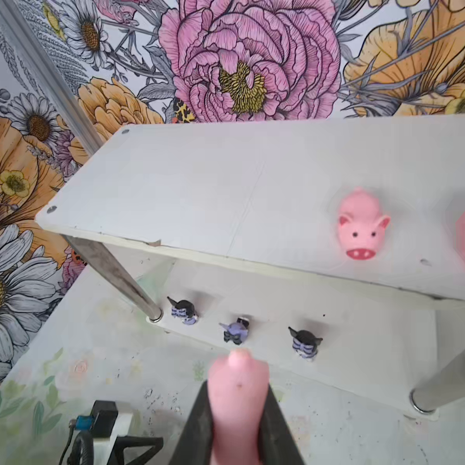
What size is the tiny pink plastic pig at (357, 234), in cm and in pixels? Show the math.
Real size ≈ 4.4 cm
Edges: (351, 257), (370, 195)
Size in the image = √((370 − 351)² + (257 − 195)²) = 65 px
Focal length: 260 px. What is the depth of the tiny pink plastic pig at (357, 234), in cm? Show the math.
Distance from the camera = focal length × real size / size in the image = 260 × 4.4 / 65 = 17.6 cm
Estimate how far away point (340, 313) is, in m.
0.452
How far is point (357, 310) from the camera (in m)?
0.448
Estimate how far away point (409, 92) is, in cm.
42.5
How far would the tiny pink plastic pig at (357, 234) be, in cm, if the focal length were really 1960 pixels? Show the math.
Distance from the camera = focal length × real size / size in the image = 1960 × 4.4 / 65 = 132.7 cm
